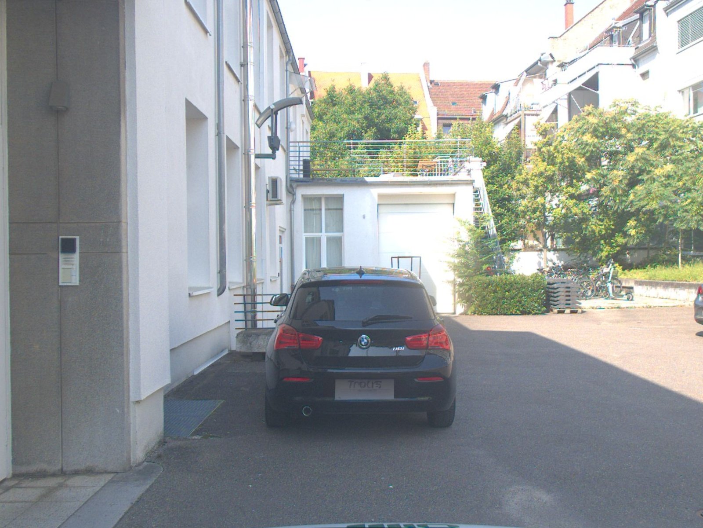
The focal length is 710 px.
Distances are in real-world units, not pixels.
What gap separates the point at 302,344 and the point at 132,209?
5.76ft

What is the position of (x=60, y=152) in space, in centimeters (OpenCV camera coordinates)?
(-203, -74, 500)

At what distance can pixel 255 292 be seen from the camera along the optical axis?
527 inches

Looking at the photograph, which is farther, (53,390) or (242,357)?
(242,357)

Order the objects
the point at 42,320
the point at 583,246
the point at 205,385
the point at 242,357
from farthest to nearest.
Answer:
1. the point at 583,246
2. the point at 242,357
3. the point at 205,385
4. the point at 42,320

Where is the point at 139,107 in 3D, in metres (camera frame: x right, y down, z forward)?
(-1.54, -1.08, 5.19)

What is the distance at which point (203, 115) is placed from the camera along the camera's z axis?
10.2 metres

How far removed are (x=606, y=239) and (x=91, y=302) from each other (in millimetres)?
27901

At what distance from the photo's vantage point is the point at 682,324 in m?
16.4

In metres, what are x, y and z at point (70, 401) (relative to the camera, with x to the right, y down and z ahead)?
(-1.98, 0.92, 5.04)

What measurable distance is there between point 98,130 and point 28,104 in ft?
1.63

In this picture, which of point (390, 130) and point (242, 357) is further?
point (390, 130)

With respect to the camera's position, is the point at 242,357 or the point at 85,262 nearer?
the point at 85,262

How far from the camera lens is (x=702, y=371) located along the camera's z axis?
9631 mm

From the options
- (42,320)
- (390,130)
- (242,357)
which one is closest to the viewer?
(42,320)

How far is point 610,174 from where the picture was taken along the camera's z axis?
28.4 meters

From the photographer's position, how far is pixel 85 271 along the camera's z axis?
504cm

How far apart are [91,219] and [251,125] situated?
851 cm

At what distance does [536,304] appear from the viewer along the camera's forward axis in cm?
1999

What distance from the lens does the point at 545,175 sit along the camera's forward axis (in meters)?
28.3

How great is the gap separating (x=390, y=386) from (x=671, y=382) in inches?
183

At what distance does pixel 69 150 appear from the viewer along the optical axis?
5.05 m

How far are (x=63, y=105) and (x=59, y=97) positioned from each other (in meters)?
0.06
